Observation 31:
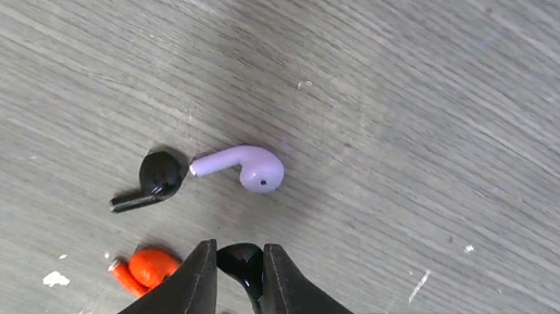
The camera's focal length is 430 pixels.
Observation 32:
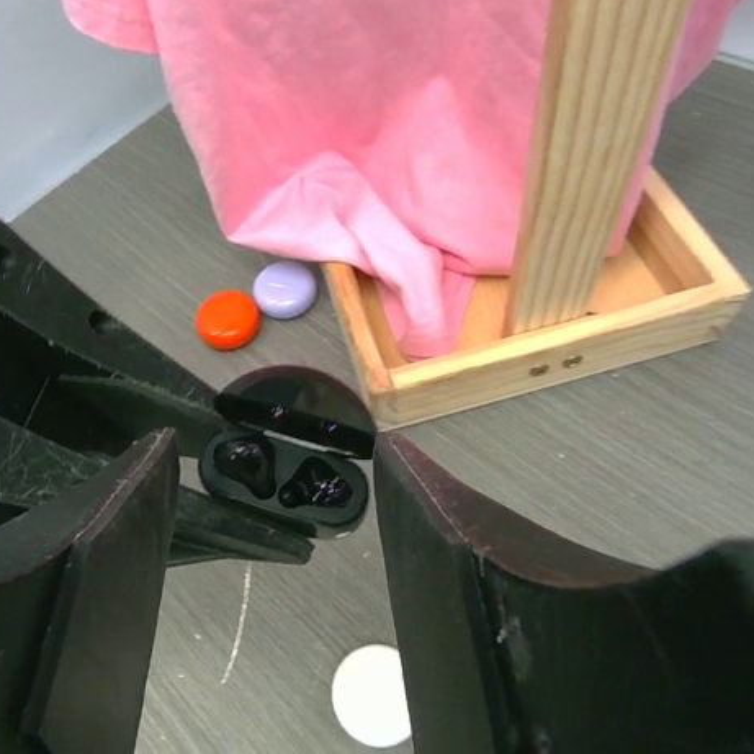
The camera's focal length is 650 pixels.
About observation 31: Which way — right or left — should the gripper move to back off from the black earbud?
Right
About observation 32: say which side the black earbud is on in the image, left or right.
Left
